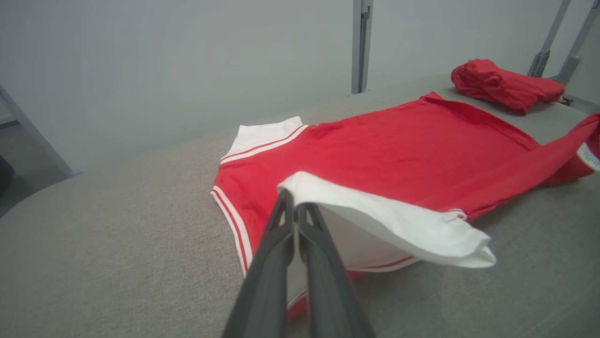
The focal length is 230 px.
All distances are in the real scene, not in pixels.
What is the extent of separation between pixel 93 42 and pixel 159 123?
24.0 cm

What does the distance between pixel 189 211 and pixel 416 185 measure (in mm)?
275

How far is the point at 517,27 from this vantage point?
2.999 feet

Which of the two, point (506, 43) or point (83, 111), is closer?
point (83, 111)

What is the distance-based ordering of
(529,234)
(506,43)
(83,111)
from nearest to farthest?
(529,234), (83,111), (506,43)

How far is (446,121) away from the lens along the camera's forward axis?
36.6 cm

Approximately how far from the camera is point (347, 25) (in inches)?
27.67

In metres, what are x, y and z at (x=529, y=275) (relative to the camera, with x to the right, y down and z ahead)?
(0.212, 0.090, 0.201)

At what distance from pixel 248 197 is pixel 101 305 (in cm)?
17.5

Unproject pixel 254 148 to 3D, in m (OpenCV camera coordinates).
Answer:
(-0.072, -0.048, 0.363)

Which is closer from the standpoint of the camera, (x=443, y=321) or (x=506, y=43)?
(x=443, y=321)

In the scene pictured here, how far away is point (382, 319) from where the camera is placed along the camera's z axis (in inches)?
7.41

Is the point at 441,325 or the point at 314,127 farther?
the point at 314,127

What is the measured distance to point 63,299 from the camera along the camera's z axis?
0.717ft

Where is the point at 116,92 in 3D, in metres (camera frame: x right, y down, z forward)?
(-0.490, -0.232, 0.599)

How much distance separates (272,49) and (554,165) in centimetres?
66.9

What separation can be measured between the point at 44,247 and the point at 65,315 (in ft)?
0.417

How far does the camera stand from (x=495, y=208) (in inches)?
9.72

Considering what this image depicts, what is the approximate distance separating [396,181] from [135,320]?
11.85 inches

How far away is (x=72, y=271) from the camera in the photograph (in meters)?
0.241

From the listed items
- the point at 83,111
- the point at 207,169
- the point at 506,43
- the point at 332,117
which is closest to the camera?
the point at 207,169

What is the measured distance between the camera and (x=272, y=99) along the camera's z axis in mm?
760

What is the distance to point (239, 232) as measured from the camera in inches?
9.85
